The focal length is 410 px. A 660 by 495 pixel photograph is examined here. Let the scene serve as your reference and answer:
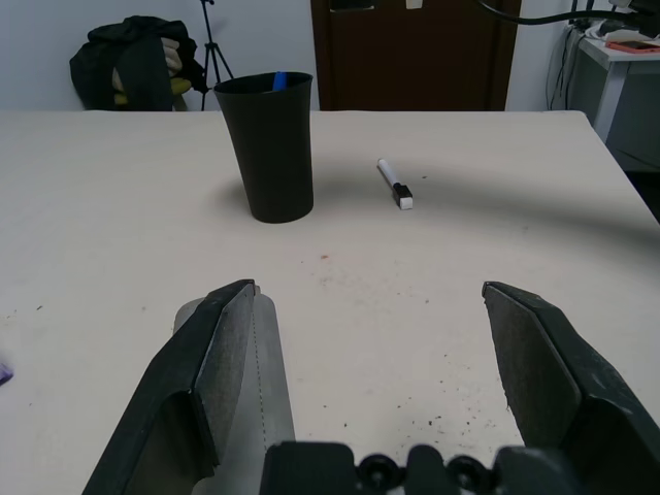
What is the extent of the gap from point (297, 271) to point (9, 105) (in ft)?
5.020

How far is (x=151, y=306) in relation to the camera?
0.914 ft

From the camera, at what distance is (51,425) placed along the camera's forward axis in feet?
0.672

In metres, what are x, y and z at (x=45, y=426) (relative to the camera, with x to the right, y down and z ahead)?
(-0.146, 0.090, 0.205)

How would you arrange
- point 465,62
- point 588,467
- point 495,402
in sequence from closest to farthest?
point 588,467 < point 495,402 < point 465,62

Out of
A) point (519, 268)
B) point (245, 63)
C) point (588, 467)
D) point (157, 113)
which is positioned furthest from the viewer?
point (245, 63)

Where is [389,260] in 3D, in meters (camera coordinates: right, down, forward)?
(0.044, 0.006, 0.301)

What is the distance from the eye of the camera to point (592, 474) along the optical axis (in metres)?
0.070

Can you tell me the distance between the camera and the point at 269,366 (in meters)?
0.195

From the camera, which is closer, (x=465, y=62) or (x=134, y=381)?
(x=134, y=381)

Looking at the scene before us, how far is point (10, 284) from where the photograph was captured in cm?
31.7

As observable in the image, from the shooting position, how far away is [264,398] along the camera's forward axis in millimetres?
177

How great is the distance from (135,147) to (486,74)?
1650 mm

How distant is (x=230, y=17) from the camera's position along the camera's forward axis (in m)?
1.967

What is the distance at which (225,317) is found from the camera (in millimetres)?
99

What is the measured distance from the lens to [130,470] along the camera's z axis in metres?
0.062

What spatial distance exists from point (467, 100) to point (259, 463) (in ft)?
6.496

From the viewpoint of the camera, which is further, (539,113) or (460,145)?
(539,113)

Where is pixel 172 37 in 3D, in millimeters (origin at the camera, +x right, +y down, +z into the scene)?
(-627, -854, 1586)

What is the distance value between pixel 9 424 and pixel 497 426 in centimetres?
24.5

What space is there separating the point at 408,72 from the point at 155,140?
1.530 m

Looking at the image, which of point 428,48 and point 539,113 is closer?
point 539,113
